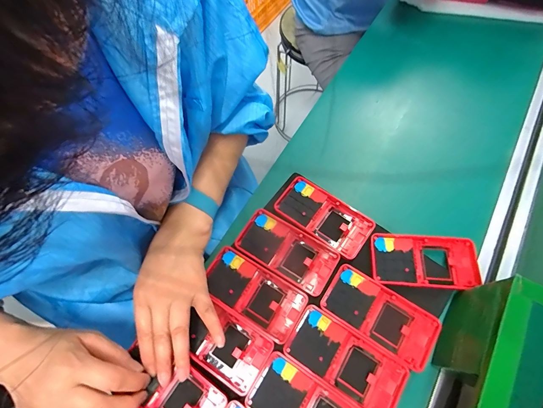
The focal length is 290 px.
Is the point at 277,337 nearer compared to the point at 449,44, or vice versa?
the point at 277,337

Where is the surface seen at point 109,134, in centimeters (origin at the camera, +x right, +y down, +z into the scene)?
(-13.1, -5.6, 23.5)

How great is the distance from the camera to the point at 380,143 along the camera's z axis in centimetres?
83.1

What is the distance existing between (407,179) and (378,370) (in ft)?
1.864

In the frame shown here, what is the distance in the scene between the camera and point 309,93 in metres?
1.542

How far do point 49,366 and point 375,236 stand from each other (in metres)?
0.365

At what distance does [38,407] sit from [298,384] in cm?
23.8

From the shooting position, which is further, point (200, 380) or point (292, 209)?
point (292, 209)

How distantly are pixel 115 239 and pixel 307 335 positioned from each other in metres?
0.229

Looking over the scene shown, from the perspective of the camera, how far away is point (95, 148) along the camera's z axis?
23.5 centimetres

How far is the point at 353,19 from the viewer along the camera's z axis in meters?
0.772

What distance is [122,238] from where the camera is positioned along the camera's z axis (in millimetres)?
304

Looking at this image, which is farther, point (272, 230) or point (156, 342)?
point (272, 230)

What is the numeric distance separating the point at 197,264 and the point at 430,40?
67.2cm

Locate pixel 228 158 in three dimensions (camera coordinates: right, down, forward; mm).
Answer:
(-58, -62, 395)

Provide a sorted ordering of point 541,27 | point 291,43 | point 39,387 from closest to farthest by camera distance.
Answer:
point 39,387
point 541,27
point 291,43

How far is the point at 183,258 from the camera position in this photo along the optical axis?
334mm

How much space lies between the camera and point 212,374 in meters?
0.313

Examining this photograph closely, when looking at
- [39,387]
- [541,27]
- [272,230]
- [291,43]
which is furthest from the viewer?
[291,43]

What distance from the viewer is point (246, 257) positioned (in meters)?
0.361

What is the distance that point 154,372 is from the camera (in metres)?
0.311

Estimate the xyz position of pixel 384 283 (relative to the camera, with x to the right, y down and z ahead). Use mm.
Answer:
(133, 93, 343)

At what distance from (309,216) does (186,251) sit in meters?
0.161
